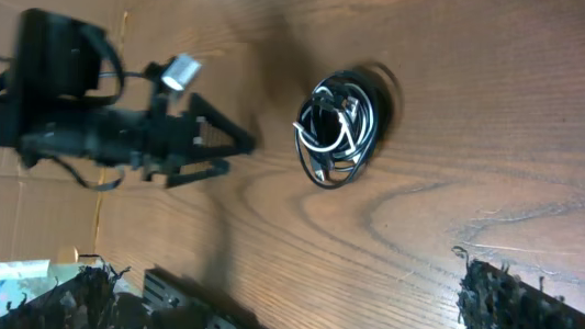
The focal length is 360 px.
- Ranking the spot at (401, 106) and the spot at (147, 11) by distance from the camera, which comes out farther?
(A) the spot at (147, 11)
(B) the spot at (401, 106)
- A
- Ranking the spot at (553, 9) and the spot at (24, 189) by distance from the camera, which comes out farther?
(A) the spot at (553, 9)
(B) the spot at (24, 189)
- B
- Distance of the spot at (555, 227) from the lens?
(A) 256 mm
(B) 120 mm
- A
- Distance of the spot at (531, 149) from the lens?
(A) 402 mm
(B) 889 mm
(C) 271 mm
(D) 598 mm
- C
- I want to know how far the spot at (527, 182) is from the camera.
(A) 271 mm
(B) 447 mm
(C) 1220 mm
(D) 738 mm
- A
